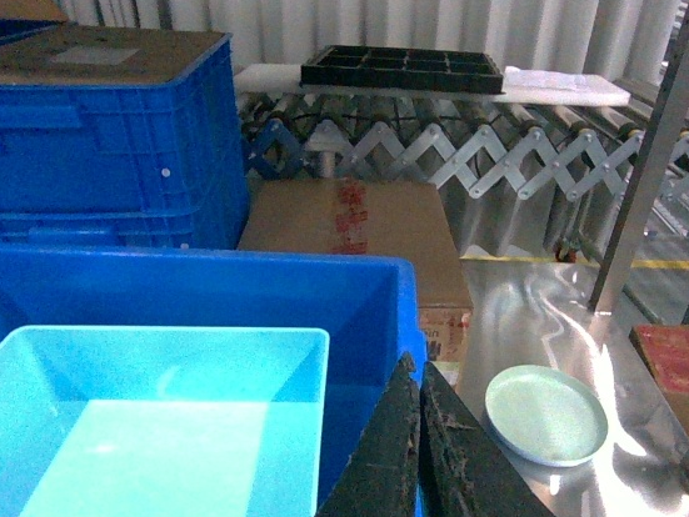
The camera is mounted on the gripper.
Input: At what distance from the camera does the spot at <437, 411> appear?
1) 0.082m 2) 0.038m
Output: 1) 0.082m
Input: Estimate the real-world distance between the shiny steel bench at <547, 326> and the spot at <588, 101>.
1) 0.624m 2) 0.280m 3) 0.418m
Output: 1) 0.624m
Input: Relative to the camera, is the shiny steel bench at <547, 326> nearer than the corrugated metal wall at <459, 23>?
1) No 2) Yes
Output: 2) Yes
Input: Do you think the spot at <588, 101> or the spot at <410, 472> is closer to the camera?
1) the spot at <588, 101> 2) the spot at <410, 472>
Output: 2) the spot at <410, 472>
